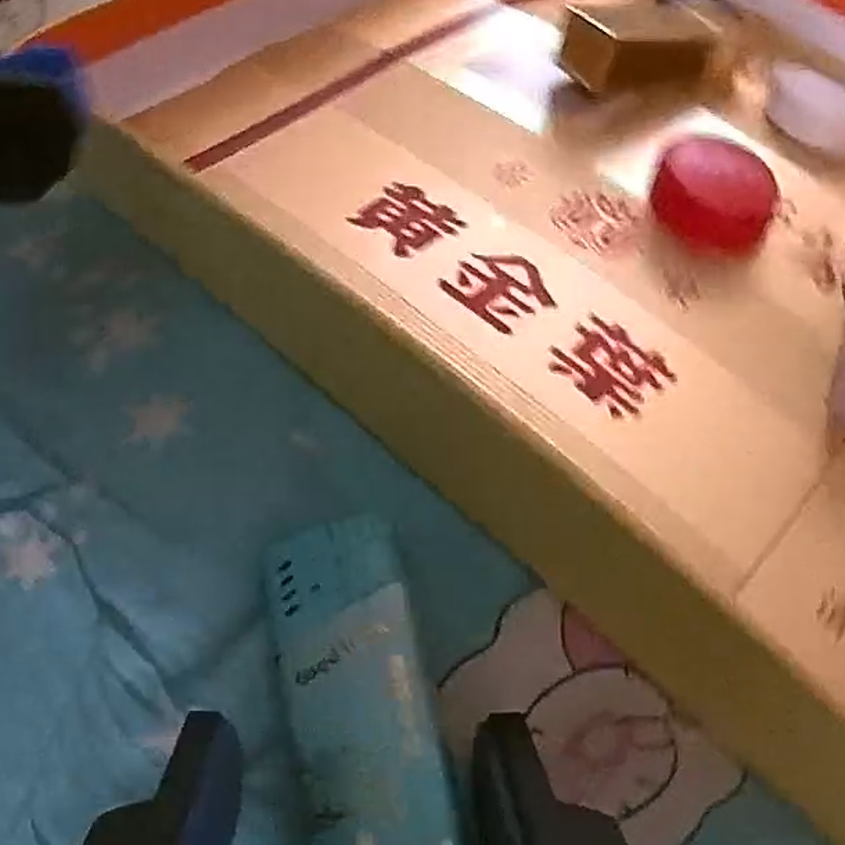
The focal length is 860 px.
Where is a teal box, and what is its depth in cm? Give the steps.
Position in the image: (378, 816)
Edges: (303, 809), (455, 785)
Size in pixels = sqrt((455 - 303)^2 + (809 - 785)^2) = 154 px
Real size ≈ 2.1 cm
Depth = focal length * real size / size in pixels = 860 * 2.1 / 154 = 11.7 cm
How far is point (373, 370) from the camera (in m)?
0.134
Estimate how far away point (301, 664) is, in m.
0.124
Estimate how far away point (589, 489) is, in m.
0.110
